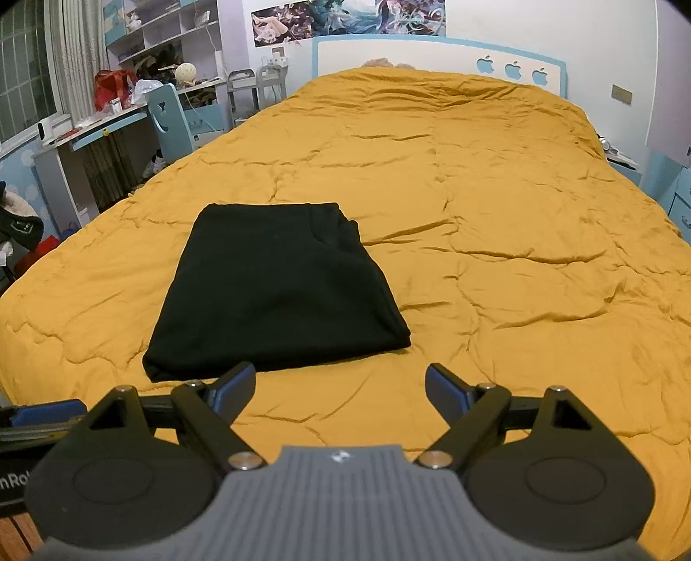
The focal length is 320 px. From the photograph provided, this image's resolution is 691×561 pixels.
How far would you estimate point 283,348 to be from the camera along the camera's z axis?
317 millimetres

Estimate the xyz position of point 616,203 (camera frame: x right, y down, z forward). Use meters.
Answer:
(0.728, -0.230, 0.612)

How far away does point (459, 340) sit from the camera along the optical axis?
0.33m

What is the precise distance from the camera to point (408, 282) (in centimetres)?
40.9

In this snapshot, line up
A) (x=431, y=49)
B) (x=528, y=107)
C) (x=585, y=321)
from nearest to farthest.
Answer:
(x=585, y=321), (x=528, y=107), (x=431, y=49)

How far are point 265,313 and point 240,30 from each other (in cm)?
223.9

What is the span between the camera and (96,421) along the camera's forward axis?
0.197 ft

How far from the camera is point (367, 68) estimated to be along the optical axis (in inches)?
56.33

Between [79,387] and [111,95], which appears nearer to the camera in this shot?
[79,387]

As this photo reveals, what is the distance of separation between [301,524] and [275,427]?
23.8 centimetres

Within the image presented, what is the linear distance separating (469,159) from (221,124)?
62.84 inches

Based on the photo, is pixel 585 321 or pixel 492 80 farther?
pixel 492 80

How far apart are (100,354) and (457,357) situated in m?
0.40

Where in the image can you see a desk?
(99, 129)

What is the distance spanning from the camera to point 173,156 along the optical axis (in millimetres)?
1300

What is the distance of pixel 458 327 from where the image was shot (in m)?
0.35

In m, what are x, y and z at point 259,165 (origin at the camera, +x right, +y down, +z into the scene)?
(-0.222, -0.326, 0.787)

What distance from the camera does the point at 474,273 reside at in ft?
1.37
